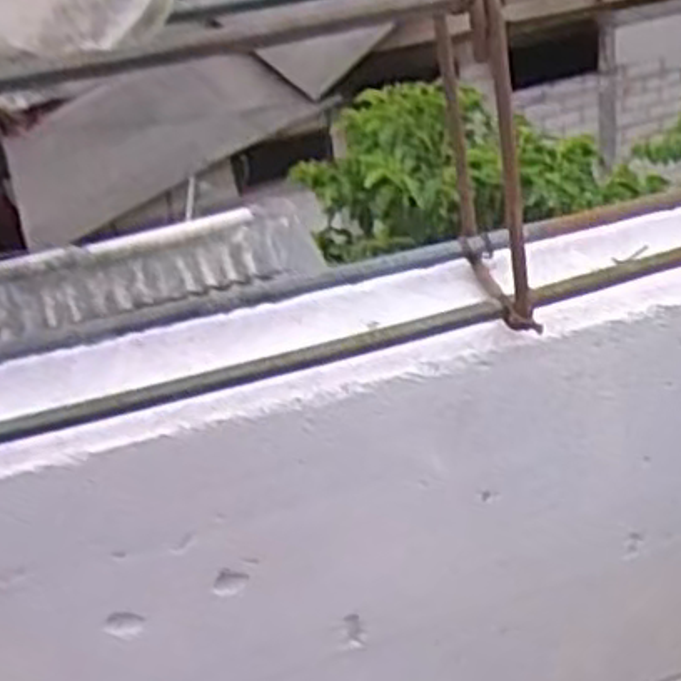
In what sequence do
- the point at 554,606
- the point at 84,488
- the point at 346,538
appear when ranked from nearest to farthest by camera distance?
the point at 84,488 < the point at 346,538 < the point at 554,606

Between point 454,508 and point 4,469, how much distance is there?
0.507ft

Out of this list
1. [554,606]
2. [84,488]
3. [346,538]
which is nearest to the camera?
[84,488]

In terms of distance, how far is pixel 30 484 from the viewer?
345 mm

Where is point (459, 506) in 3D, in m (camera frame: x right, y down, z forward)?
(0.044, 0.062, 0.394)

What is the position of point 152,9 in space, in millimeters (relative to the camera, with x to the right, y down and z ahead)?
(-52, -93, 321)

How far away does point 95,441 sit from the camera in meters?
0.350

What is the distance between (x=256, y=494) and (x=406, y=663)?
4.39 inches

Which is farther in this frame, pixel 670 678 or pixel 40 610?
pixel 670 678

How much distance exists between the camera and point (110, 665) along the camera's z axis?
1.283 ft

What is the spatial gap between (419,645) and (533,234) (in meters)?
0.170

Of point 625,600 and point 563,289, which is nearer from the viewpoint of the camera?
point 563,289

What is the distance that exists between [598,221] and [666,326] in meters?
0.070

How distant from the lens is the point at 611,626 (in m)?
0.447

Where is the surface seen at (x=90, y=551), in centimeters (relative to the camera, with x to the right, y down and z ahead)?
(-8.1, 7.0, 36.3)

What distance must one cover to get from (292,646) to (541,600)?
103 millimetres

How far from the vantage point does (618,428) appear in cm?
39.6

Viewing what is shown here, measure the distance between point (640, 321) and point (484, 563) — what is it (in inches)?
4.41

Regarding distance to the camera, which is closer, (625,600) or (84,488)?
(84,488)

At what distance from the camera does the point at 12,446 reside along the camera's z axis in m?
0.351

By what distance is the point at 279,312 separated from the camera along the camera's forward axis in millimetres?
413

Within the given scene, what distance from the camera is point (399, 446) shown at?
37.4 cm

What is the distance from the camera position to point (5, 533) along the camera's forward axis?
13.81 inches
